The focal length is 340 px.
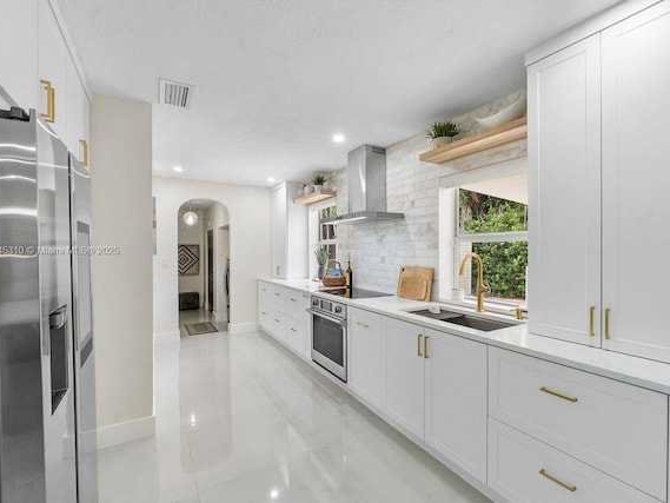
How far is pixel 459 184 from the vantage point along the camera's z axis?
109 inches

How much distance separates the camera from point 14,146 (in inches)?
32.3

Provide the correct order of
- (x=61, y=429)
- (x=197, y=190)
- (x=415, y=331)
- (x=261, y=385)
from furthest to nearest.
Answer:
(x=197, y=190) > (x=261, y=385) > (x=415, y=331) > (x=61, y=429)

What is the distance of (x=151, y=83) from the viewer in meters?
2.27

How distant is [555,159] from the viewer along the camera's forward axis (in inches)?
66.0

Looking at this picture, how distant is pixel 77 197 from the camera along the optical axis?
118cm

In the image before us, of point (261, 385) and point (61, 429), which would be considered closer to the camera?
point (61, 429)

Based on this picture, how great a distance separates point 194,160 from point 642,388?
4.34m

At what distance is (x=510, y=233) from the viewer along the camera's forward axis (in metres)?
2.44

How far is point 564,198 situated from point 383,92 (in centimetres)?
137

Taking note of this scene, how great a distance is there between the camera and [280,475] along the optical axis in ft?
6.74

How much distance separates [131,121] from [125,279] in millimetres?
1148

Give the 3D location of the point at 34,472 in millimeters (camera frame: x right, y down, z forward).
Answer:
(-714, 528, 845)

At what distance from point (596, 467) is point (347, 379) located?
1.93 metres

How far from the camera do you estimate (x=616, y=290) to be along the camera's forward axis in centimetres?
145

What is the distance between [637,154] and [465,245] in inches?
61.6

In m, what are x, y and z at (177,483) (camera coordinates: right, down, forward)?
(-0.91, 1.34, 2.01)

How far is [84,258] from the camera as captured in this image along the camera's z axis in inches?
52.0

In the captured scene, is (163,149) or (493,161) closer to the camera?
(493,161)

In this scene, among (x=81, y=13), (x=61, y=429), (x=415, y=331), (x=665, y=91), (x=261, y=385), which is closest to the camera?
(x=61, y=429)

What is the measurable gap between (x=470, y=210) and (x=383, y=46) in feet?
5.08

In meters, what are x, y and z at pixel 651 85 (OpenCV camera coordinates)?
(1.30, -0.68, 1.34)

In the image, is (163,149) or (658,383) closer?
(658,383)
